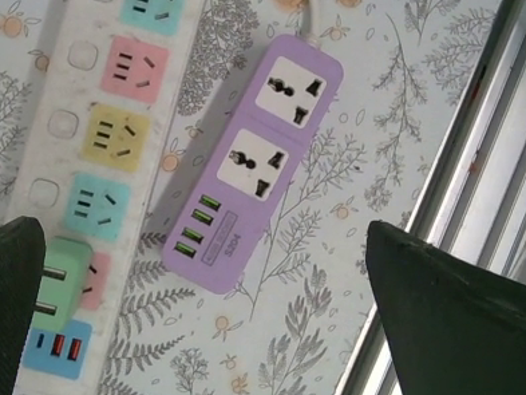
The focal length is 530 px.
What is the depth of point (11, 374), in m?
0.125
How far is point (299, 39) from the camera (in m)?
0.316
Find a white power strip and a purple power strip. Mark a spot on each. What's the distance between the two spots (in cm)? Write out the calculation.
White power strip: pixel (94, 146), depth ≈ 30.8 cm
Purple power strip: pixel (267, 137), depth ≈ 31.4 cm
Offset in the image plane ≈ 10.2 cm
Depth offset = 31.4 - 30.8 = 0.6 cm
Straight-line distance = √(offset in the image plane² + depth offset²) = √(10.2² + 0.6²) = 10.2 cm
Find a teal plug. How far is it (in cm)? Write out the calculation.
Pixel: (67, 256)
Opposite edges: (51, 332), (71, 240)
Size in the image = √((71 - 51)² + (332 - 240)²) = 94 px
Physical size ≈ 4.7 cm
Depth = focal length · physical size / size in the image = 530 · 4.7 / 94 = 26.5 cm
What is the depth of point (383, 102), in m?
0.350
